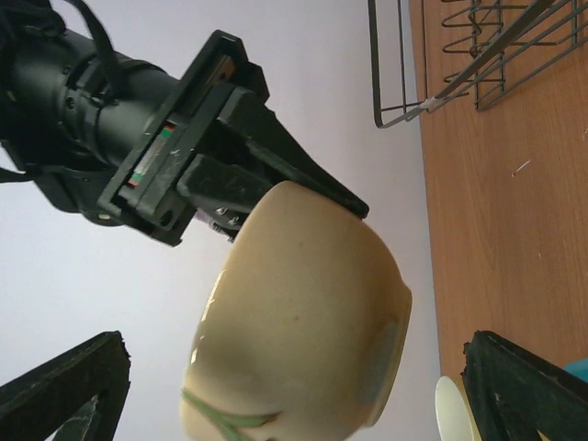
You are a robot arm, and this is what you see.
Q: Give me the fingertip distance to the mug at (299, 344). Reply in plain English.
A: The gap from the gripper tips to the mug at (299, 344) is around 1.2 cm.
